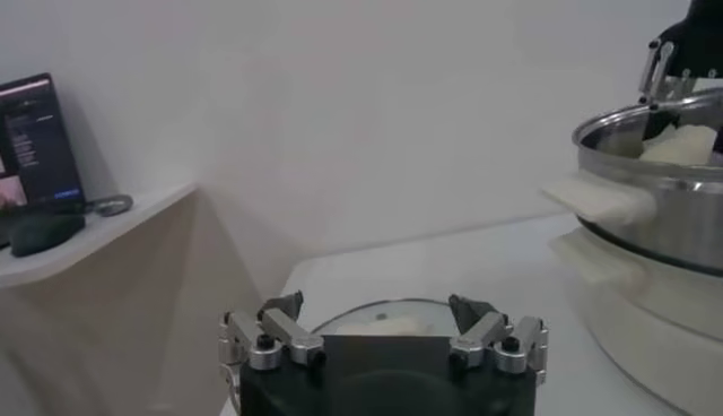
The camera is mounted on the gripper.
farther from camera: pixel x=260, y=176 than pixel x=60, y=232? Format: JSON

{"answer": true}

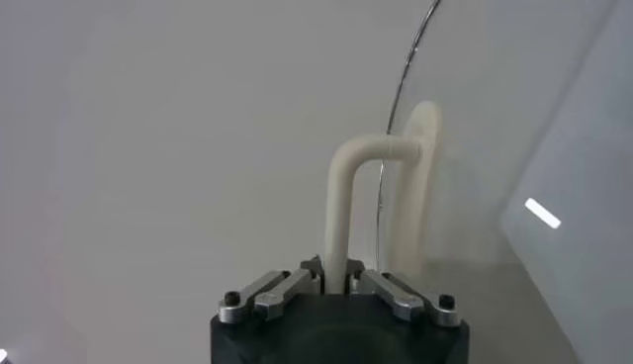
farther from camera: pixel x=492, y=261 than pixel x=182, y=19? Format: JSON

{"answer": true}

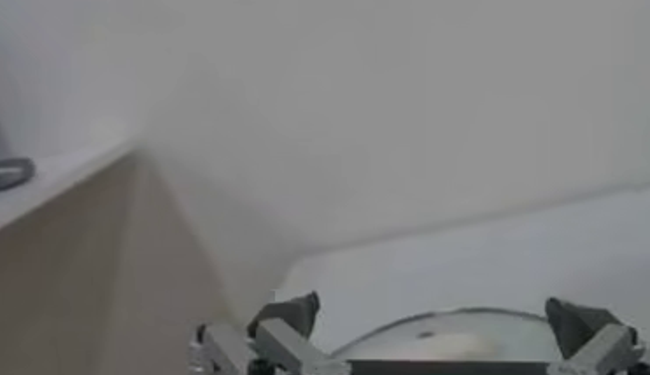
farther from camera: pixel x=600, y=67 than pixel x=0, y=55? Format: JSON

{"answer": false}

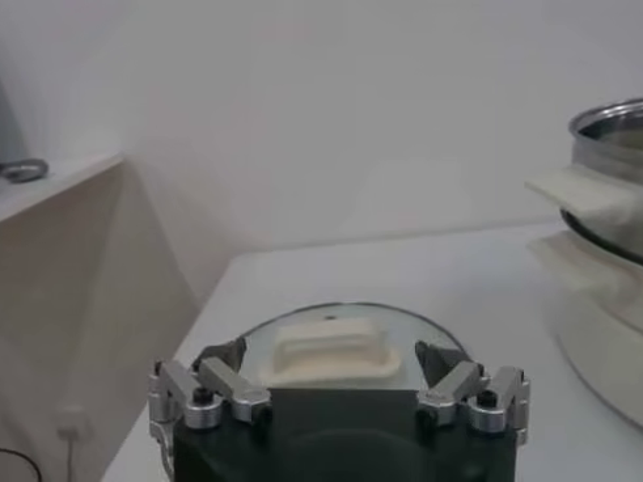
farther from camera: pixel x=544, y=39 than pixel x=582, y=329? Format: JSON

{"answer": true}

